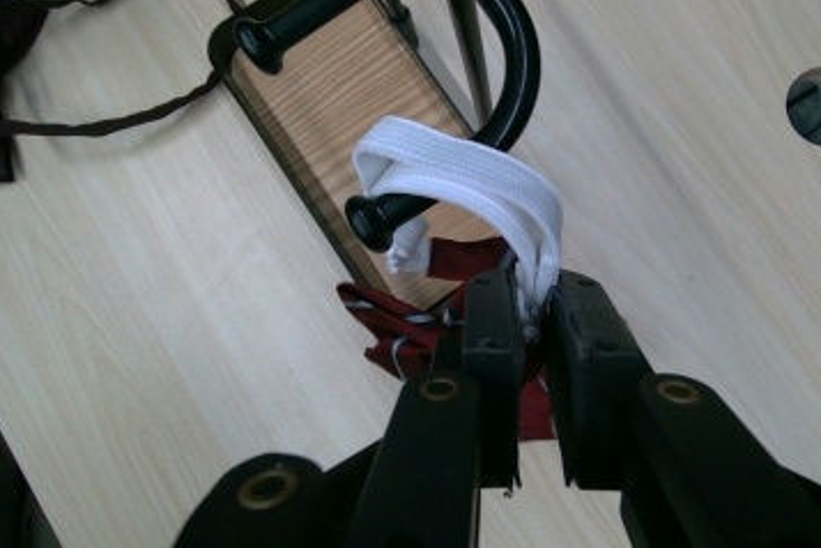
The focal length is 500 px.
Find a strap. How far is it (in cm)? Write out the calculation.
Position in the image: (410, 162)
Edges: (380, 121), (557, 275)
Apparent size = sqrt((557 - 380)^2 + (275 - 121)^2) = 235 px
Physical size ≈ 4.2 cm
Depth = focal length * physical size / apparent size = 500 * 4.2 / 235 = 8.9 cm
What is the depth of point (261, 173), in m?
0.300
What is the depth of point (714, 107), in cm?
29.8
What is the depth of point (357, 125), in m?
0.292
